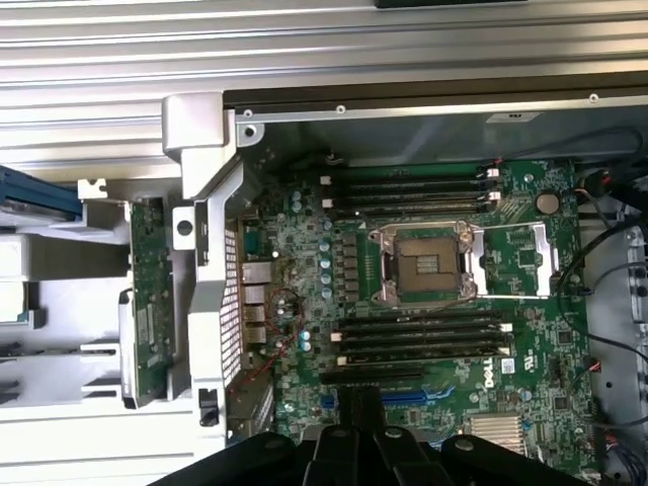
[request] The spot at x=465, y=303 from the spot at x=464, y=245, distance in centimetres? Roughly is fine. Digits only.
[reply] 5
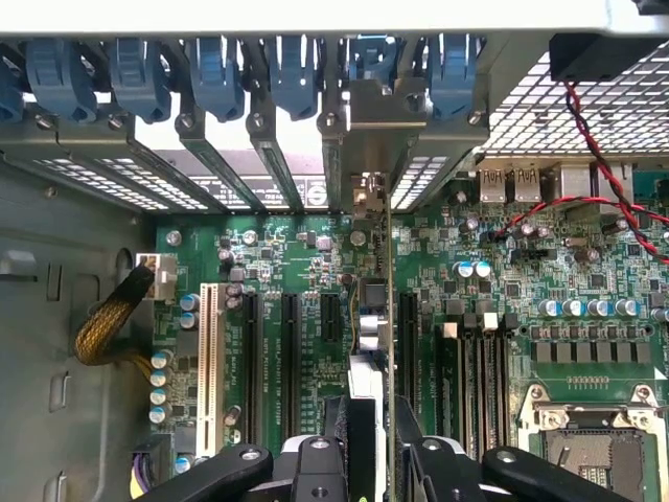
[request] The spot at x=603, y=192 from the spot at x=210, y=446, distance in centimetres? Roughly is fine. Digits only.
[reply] 23
